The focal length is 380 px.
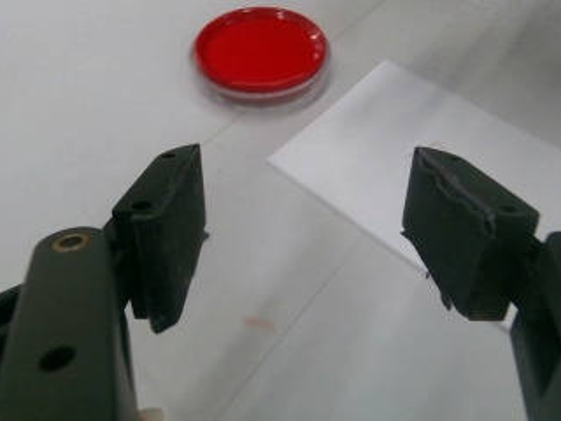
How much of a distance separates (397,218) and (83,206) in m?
0.143

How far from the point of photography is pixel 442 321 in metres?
0.145

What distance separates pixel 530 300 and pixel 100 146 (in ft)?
0.631

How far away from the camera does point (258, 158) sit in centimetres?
19.0

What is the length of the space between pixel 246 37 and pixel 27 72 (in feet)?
0.437

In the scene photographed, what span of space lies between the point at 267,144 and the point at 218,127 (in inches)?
1.14

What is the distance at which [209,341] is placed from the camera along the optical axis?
0.465 feet

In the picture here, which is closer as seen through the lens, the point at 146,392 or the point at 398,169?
the point at 146,392

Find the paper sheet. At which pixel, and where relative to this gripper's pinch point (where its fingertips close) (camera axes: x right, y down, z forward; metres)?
(530, 169), offset (0.118, -0.016, 0.078)

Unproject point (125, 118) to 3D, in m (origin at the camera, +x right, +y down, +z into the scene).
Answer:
(-0.084, -0.050, 0.205)

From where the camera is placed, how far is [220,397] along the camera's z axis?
131 mm

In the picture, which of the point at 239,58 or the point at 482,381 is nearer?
the point at 482,381

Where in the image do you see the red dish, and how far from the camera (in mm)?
(260, 48), 218 mm

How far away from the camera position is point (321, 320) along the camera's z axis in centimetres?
14.6

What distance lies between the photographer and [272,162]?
18.8 centimetres

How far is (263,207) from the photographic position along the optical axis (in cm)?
17.4

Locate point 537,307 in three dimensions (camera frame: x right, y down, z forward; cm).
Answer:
(4.7, 1.8, 6.9)

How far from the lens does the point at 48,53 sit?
0.236m
